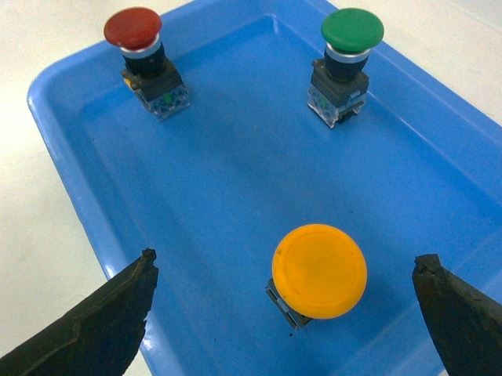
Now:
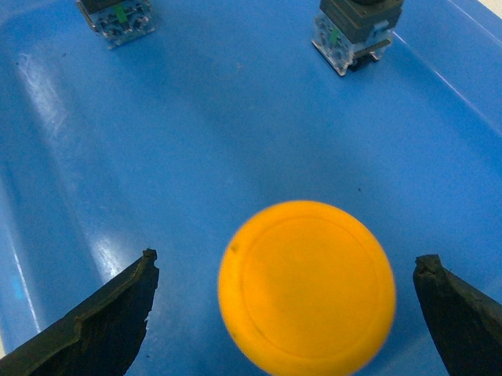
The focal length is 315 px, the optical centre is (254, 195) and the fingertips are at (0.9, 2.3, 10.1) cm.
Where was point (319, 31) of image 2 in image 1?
[312, 97]
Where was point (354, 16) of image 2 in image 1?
[335, 91]
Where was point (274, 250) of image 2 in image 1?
[300, 251]
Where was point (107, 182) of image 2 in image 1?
[170, 221]
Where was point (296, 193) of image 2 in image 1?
[307, 218]
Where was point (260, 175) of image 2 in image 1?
[279, 206]
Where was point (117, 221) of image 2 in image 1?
[181, 248]
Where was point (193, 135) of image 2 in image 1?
[227, 181]
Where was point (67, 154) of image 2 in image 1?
[138, 203]
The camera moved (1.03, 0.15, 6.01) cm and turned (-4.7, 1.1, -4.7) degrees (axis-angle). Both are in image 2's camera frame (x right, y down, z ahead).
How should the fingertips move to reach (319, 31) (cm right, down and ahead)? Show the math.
Same point in image 1: (312, 97)
Lens distortion: small
Corrected for the turn = (312, 97) rotated by (4.7, -1.1, 4.7) degrees = (316, 73)
Shift in y = 73 − 31 = 42 px
Pixels from centre = 73 − 195 = -122 px
Depth = (focal length × move down − pixels from centre × move ahead) ÷ shift = (315 × 0.15 − (-122) × 6.01) ÷ 42 = (47.25 − (-733.22)) ÷ 42 = 780.47 ÷ 42 = 18.6 cm
Right of the camera = (x − centre x) × depth ÷ focal length = (319 − 254) × 18.6 ÷ 315 = 3.8 cm
Down from the camera = (y − centre y) × depth ÷ focal length = (31 − 195) × 18.6 ÷ 315 = -9.7 cm
Offset = (right, down, depth) − fingertips = (3.8, -9.7, 18.6) − (0.9, 2.3, 10.1) = (2.9, -12.0, 8.5) cm
Would the fingertips close on that exact spot? no
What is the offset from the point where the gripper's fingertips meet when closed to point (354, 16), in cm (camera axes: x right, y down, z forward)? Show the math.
Same point in image 1: (335, 91)
Lens distortion: small
Corrected for the turn = (335, 91) rotated by (4.7, -1.1, 4.7) degrees = (340, 69)
Shift in y = 69 − 16 = 53 px
Pixels from centre = 69 − 195 = -126 px
Depth = (focal length × move down − pixels from centre × move ahead) ÷ shift = (315 × 0.15 − (-126) × 6.01) ÷ 53 = (47.25 − (-757.26)) ÷ 53 = 804.51 ÷ 53 = 15.2 cm
Right of the camera ≈ 4.9 cm
Down from the camera ≈ -8.8 cm
Offset = (right, down, depth) − fingertips = (4.9, -8.8, 15.2) − (0.9, 2.3, 10.1) = (4.0, -11.1, 5.1) cm
Would the fingertips close on that exact spot? no
